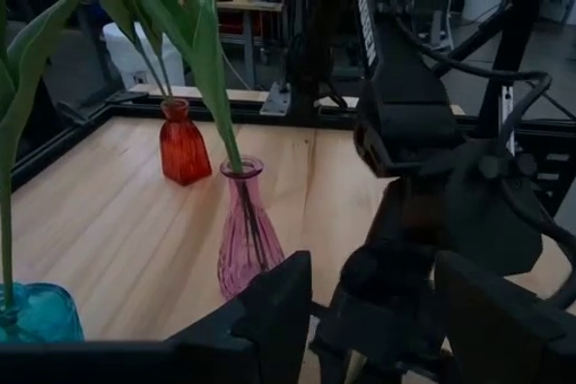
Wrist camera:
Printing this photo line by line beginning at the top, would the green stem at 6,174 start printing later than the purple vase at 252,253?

no

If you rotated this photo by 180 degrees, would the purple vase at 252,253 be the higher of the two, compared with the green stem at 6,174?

yes

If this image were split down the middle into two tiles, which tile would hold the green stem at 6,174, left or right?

left

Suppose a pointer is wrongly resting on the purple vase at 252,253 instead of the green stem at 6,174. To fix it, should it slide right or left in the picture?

left

